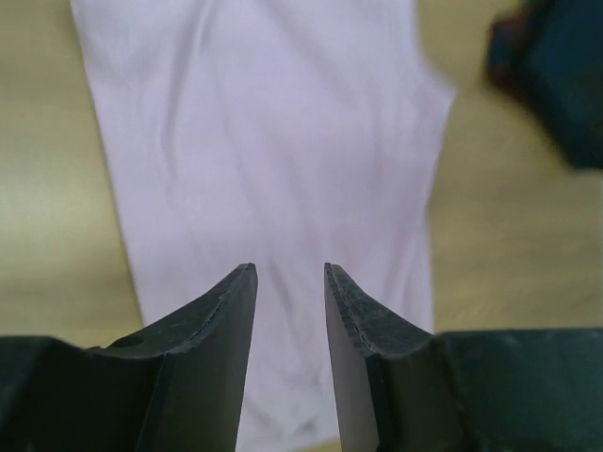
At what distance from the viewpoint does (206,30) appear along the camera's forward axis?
0.939ft

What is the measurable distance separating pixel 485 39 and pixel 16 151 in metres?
0.471

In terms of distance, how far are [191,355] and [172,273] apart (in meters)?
0.226

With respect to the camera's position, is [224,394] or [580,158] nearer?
[224,394]

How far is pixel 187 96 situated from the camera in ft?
0.923

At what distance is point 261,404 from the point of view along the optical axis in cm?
31.2

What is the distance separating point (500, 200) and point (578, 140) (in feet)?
0.483

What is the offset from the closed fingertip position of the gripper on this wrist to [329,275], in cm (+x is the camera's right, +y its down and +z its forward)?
(1.5, -0.1, -2.2)

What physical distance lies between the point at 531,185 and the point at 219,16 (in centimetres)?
41.3

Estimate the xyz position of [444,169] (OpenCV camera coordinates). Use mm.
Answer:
(152, -68, 398)

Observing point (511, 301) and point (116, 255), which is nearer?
point (116, 255)

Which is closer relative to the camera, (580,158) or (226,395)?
(226,395)

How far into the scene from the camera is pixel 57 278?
24.7 centimetres

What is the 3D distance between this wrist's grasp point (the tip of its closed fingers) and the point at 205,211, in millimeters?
160

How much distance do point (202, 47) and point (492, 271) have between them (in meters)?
0.388

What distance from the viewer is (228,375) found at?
97 mm

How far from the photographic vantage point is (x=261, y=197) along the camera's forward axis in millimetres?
309

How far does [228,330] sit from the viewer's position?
0.318ft

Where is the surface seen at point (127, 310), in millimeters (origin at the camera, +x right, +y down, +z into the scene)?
(-128, 57, 266)

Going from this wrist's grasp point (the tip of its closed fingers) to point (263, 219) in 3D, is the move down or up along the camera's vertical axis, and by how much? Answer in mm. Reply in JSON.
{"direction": "up", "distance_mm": 26}

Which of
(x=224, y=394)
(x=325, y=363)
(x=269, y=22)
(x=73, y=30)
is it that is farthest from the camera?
(x=325, y=363)

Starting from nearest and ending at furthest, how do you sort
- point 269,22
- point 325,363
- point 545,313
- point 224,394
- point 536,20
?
1. point 224,394
2. point 269,22
3. point 325,363
4. point 536,20
5. point 545,313

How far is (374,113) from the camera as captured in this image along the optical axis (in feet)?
1.171

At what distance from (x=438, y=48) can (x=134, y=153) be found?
0.327m

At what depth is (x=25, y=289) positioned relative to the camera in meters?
0.239

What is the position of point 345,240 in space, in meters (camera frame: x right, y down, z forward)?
(0.038, 0.009, 0.345)

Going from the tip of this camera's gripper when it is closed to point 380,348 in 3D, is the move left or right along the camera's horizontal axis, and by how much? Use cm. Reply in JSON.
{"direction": "right", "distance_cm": 1.9}
